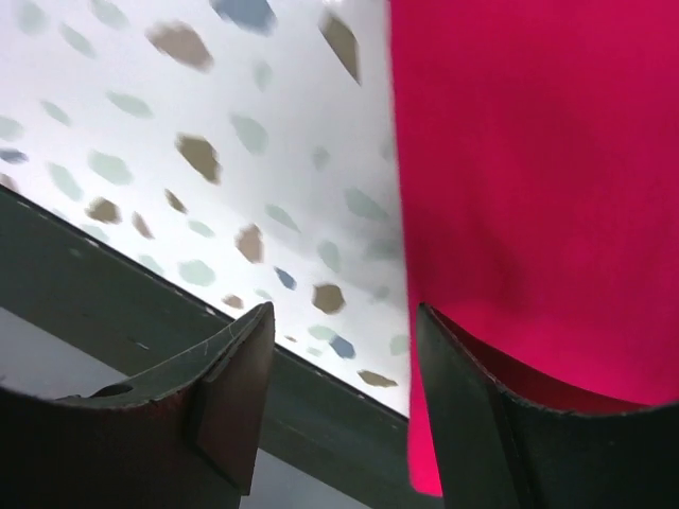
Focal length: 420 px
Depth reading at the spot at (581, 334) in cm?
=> The depth is 15.5 centimeters.
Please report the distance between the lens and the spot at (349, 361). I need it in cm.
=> 20.8 centimeters.
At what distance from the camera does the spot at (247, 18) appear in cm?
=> Somewhere near 11.9 centimeters.
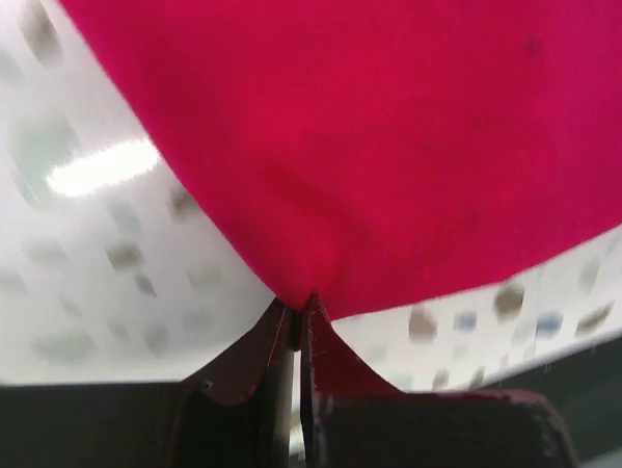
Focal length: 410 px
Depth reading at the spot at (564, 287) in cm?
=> The depth is 17.7 centimeters.
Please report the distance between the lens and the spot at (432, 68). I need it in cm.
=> 11.4 centimeters.
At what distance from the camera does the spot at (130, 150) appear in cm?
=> Somewhere near 11.4 centimeters.
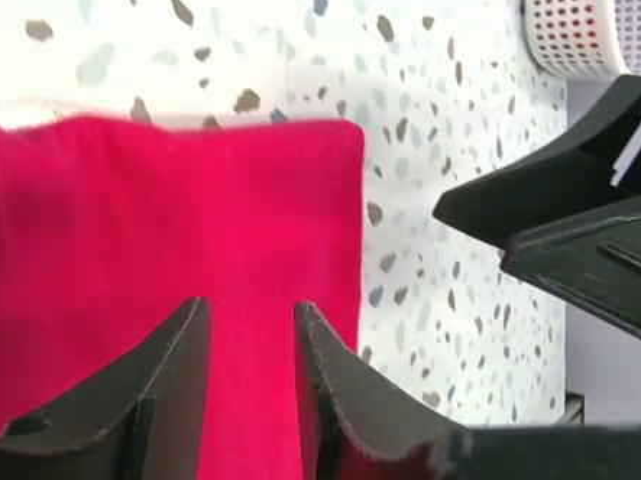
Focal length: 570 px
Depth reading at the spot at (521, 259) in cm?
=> The depth is 20.4 centimeters.
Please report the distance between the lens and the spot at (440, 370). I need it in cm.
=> 47.0 centimeters.
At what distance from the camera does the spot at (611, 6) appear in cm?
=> Somewhere near 50.2 centimeters.
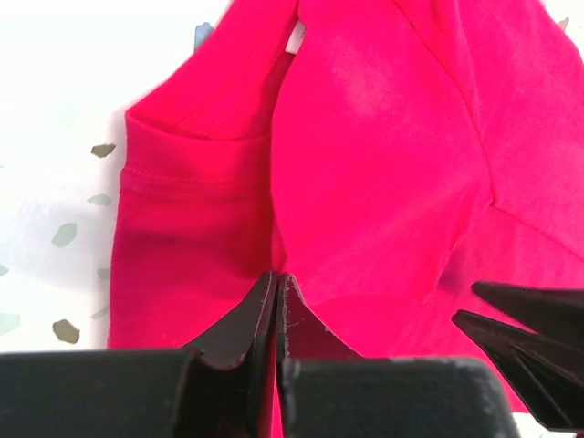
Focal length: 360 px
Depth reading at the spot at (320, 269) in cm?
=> The depth is 20.9 centimeters.
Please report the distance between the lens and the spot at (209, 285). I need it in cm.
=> 18.4 centimeters.
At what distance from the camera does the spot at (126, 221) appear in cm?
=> Somewhere near 15.0 centimeters.
